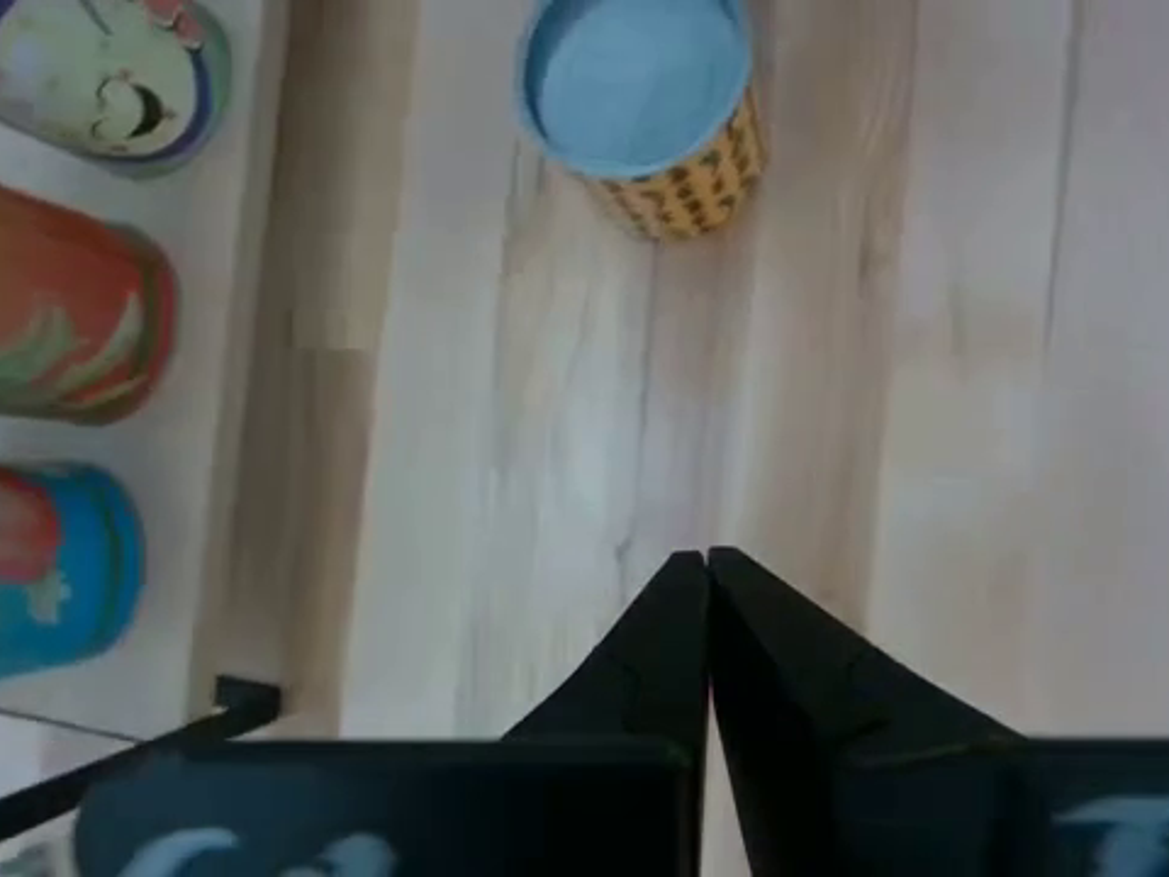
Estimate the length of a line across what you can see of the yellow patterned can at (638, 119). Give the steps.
Physical span ~ 6.3 cm
Edge pixels: (522, 119), (756, 119)
Span in the image = 756 - 522 = 234 px
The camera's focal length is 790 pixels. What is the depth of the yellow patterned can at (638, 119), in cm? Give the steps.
Distance from the camera = focal length * physical span / span in the image = 790 * 6.3 / 234 = 21.3 cm
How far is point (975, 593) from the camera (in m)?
0.232
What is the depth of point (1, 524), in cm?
20.8
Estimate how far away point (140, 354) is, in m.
0.237
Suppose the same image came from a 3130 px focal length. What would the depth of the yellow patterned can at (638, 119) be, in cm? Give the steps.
Distance from the camera = focal length * physical span / span in the image = 3130 * 6.3 / 234 = 84.3 cm
